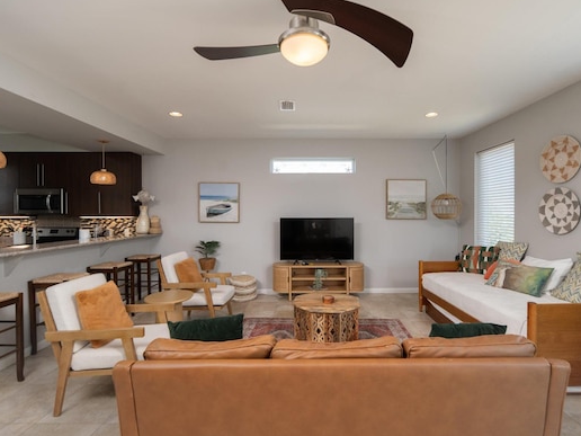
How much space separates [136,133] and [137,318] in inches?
104

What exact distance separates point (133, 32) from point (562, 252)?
4485 millimetres

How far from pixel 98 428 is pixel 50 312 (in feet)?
2.76

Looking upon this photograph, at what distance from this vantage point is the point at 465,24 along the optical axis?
6.92 feet

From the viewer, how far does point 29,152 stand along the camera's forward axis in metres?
5.48

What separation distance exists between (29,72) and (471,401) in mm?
4144

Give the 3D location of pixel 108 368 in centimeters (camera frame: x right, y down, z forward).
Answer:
(-126, 105, 226)

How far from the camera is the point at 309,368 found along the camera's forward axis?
4.33 feet

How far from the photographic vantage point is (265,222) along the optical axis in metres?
5.52

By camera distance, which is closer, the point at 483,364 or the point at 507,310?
the point at 483,364

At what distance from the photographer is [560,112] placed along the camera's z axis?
127 inches

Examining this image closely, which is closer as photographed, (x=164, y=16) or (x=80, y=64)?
(x=164, y=16)

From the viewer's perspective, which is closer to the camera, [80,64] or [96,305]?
[96,305]

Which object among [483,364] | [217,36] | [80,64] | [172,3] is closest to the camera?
[483,364]

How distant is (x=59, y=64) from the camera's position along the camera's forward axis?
2.89m

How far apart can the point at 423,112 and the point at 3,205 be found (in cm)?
675

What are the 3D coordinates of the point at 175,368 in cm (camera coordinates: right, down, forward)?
(-48, 64, 136)

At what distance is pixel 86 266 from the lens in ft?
13.7

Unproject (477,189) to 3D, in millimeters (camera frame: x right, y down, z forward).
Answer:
(3061, -457, 4922)

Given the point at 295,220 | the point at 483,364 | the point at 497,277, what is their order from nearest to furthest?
the point at 483,364 < the point at 497,277 < the point at 295,220

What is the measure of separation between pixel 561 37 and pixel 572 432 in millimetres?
2746

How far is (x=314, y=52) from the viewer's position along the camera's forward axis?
1.75 metres

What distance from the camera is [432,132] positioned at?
4882mm
